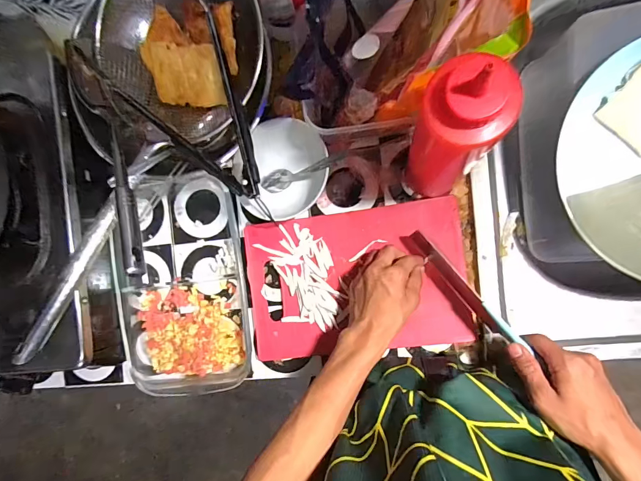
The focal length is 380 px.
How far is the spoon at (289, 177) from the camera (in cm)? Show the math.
Edges: (265, 190), (349, 150)
True span parallel to the image plane ≈ 11.5 cm
Span in the image = √((349 - 265)² + (190 - 150)²) = 93 px
Depth = focal length × true span / span in the image = 380 × 11.5 / 93 = 47.0 cm
